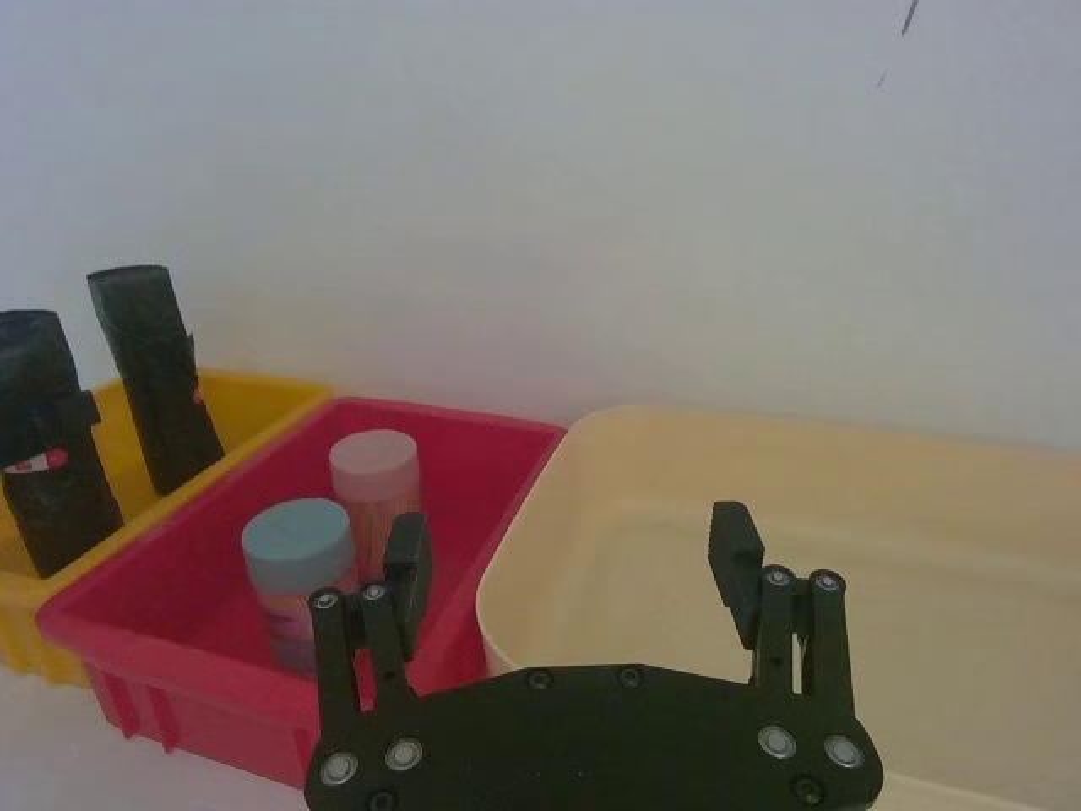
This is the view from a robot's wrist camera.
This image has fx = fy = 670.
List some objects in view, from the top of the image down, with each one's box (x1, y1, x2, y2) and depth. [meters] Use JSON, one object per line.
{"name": "black wrapped package", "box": [88, 265, 223, 495], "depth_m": 0.414}
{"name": "black wrapped package", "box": [0, 311, 122, 576], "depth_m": 0.353}
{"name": "yellow plastic bin", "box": [0, 368, 331, 686], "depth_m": 0.511}
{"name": "red plastic bin", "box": [39, 399, 564, 786], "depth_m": 0.264}
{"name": "beige plastic bin", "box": [478, 407, 1081, 811], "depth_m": 0.410}
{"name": "jar with pink lid", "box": [329, 429, 421, 581], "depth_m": 0.362}
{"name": "jar with blue lid", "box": [242, 498, 358, 672], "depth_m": 0.298}

